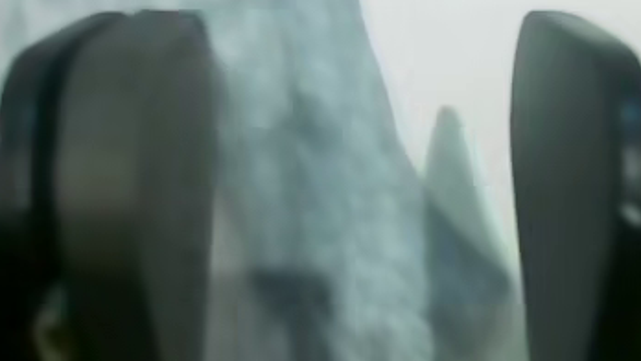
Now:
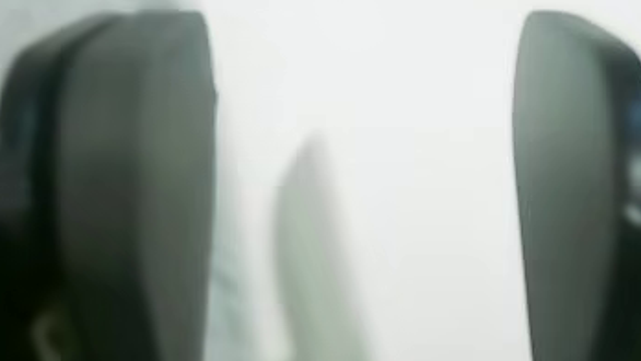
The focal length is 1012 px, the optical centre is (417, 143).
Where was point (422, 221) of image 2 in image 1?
out of view
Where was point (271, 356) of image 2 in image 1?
out of view
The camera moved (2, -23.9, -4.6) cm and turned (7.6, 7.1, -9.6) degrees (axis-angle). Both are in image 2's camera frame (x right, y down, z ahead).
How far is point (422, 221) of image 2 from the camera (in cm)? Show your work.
Match in image 1: out of view, so can't triangulate
Depth ≈ 20.9 cm
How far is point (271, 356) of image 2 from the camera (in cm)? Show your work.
Match in image 1: out of view, so can't triangulate
Depth ≈ 20.1 cm
